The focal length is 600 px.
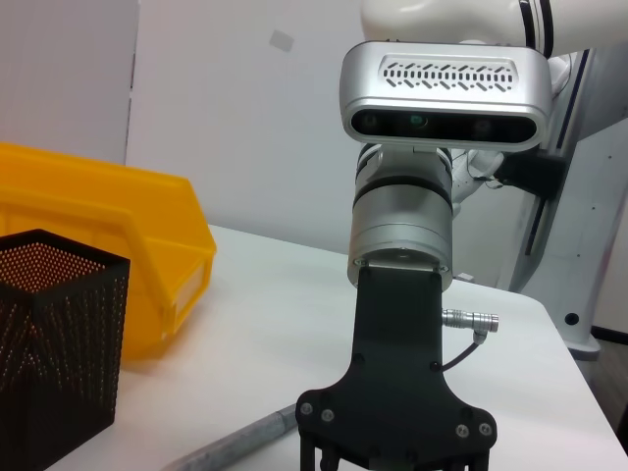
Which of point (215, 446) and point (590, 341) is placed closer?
point (215, 446)

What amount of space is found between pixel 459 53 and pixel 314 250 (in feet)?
1.885

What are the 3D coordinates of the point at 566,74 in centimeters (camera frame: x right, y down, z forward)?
(74.9, -47.5, 174.5)

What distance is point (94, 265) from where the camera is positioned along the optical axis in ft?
1.164

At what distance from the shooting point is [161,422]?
15.21 inches

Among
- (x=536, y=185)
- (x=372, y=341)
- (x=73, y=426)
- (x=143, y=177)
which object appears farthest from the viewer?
(x=536, y=185)

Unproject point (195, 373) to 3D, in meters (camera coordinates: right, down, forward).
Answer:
(-0.084, 0.102, 0.451)

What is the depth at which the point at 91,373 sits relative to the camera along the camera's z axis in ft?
1.119

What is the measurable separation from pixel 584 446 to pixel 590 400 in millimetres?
86

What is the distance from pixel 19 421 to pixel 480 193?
205.2 cm

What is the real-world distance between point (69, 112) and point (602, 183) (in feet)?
5.324

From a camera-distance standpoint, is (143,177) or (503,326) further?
(503,326)

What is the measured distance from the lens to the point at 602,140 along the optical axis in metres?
1.793

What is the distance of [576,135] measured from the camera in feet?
5.945

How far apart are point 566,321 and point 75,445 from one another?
1893 millimetres

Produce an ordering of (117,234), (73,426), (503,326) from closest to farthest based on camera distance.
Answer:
(73,426), (117,234), (503,326)

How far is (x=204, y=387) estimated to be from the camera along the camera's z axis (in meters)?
0.435

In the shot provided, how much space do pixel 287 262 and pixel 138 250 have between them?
33.9cm

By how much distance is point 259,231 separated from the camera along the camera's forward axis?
33.51 inches

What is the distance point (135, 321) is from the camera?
1.409 ft

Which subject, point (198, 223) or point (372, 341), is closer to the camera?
point (372, 341)

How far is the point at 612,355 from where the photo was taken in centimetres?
228.8

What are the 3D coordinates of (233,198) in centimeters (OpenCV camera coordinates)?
(-10.5, -5.6, 84.5)
